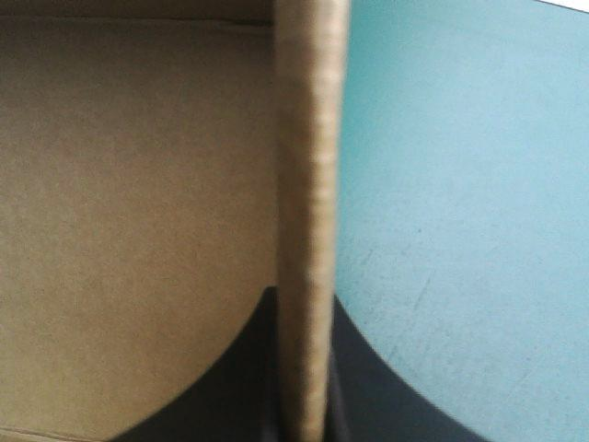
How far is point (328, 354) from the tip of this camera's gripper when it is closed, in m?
0.038

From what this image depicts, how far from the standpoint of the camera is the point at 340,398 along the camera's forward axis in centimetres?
7.1

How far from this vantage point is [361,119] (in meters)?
0.395

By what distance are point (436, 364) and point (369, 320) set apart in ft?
0.174

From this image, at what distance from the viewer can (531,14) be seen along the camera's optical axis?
41.8 cm

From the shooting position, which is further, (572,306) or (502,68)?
(502,68)

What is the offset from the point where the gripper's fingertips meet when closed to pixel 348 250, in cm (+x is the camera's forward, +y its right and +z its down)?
(23.1, 4.1, 0.7)

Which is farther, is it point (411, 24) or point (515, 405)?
point (411, 24)

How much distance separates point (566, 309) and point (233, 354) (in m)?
0.316

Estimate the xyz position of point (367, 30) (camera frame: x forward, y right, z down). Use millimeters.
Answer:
(429, 69, -158)

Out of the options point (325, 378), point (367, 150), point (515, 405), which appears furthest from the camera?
point (367, 150)

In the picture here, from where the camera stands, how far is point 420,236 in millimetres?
352

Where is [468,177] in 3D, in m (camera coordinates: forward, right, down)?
(0.365, 0.140, -0.018)

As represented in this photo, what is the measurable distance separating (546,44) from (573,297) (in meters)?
0.222

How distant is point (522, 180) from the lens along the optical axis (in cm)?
35.9

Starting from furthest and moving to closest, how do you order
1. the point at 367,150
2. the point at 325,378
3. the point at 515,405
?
the point at 367,150 > the point at 515,405 > the point at 325,378

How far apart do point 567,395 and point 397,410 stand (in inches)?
11.97

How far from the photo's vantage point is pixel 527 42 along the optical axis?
406 millimetres

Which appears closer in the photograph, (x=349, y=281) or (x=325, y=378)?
(x=325, y=378)

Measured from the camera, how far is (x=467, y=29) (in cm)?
41.8

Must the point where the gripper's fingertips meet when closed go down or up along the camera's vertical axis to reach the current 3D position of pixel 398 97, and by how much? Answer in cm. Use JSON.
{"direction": "up", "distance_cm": 12.2}

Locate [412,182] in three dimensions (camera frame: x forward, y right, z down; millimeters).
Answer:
(369, 96, -14)

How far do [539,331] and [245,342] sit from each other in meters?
0.299

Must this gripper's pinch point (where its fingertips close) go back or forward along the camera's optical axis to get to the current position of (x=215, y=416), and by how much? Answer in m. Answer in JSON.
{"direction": "back", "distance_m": 0.058}

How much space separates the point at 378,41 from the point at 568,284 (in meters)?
0.256

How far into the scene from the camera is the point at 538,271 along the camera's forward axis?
13.13 inches

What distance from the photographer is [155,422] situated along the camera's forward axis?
64 mm
